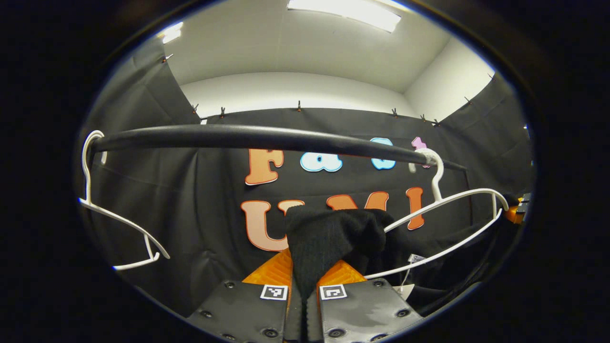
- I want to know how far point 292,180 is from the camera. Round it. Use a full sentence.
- The camera is separated from point 292,180 by 78 centimeters.
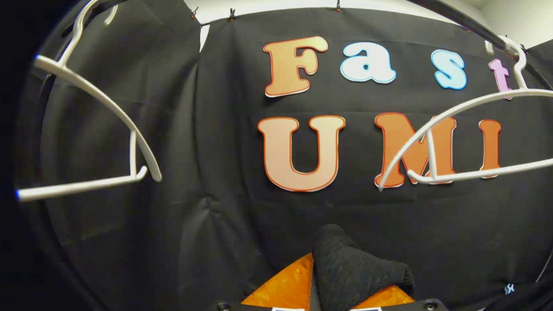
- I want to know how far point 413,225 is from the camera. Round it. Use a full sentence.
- The camera is separated from point 413,225 by 61 centimeters.
